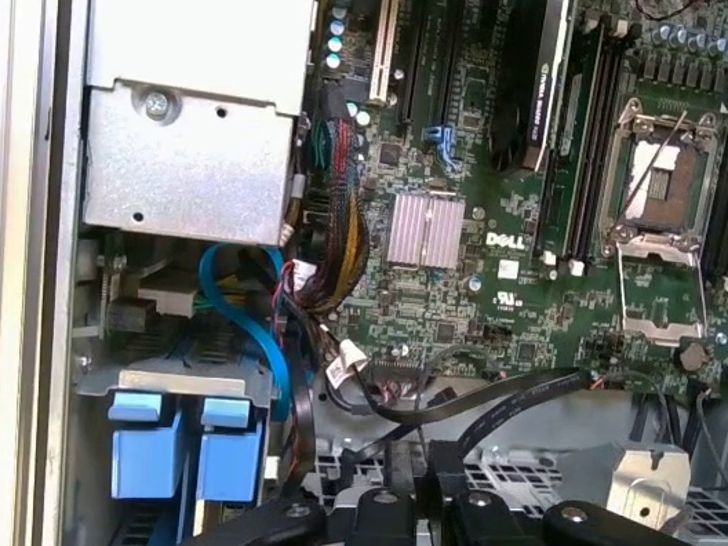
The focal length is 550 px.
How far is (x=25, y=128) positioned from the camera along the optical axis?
162mm

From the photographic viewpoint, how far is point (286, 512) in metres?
0.108

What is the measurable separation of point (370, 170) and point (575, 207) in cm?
13.3

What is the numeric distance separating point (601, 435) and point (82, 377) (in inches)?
13.74

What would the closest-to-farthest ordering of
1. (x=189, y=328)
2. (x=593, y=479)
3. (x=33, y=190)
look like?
(x=33, y=190)
(x=189, y=328)
(x=593, y=479)

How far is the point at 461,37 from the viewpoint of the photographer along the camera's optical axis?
324mm

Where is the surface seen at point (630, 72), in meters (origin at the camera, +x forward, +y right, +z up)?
(0.341, 0.168, 0.126)

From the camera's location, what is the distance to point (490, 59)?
32.9 cm

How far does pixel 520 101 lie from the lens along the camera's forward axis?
277 millimetres

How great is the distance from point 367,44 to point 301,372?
0.190 metres

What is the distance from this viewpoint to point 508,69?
30.3 cm

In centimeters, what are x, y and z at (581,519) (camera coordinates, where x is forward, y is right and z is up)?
(10.5, 4.3, -4.8)

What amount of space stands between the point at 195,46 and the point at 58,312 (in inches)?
3.69

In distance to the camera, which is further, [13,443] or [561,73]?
[561,73]

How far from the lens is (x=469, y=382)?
35.9cm

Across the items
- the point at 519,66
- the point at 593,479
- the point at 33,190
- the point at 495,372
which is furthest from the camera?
the point at 495,372

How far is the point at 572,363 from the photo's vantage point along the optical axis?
0.367 meters

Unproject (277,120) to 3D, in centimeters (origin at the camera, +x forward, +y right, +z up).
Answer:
(17.8, -2.8, 4.9)

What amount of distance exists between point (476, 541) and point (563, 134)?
11.24 inches

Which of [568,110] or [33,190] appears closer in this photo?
[33,190]

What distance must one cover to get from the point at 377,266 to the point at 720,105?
0.251 m

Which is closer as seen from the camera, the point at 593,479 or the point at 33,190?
the point at 33,190

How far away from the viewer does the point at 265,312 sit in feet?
0.867
